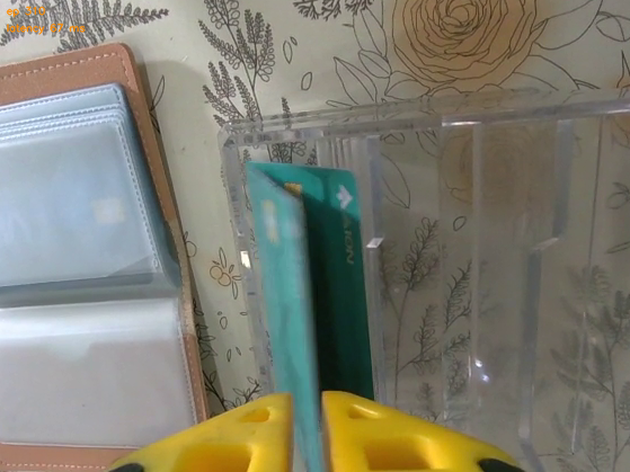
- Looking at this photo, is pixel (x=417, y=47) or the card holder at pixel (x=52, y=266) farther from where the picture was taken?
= card holder at pixel (x=52, y=266)
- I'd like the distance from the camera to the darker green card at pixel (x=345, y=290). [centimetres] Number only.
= 10.2
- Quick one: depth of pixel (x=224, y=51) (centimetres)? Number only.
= 13.6
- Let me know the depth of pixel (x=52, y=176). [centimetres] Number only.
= 14.2
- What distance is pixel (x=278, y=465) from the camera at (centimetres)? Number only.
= 6.2
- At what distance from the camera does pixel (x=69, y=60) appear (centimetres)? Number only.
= 13.7
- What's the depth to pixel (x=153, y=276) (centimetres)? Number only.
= 14.9
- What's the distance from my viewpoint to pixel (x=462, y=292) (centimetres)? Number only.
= 14.7
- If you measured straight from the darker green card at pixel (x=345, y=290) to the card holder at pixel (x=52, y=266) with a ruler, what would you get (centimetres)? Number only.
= 11.2
